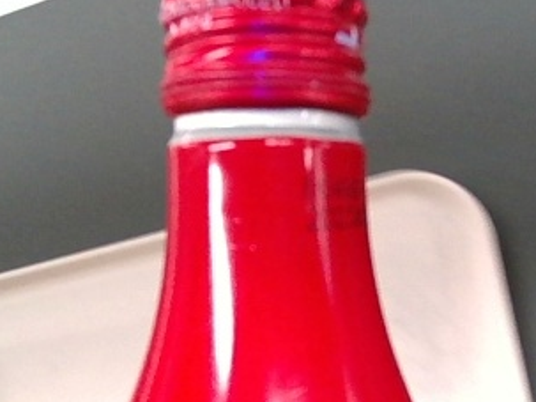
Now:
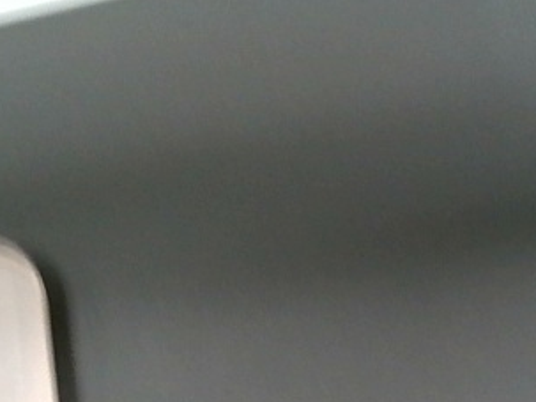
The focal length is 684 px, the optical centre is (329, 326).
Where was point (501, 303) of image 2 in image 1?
out of view
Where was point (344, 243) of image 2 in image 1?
out of view
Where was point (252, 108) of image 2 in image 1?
out of view
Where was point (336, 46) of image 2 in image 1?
out of view
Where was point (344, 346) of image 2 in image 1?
out of view
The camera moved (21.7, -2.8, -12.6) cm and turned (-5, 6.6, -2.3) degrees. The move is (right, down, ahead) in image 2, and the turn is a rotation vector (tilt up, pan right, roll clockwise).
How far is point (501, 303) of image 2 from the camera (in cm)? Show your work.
Match in image 1: out of view, so can't triangulate
Depth ≈ 39.1 cm
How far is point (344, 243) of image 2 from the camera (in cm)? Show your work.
Match in image 1: out of view, so can't triangulate
Depth ≈ 40.1 cm
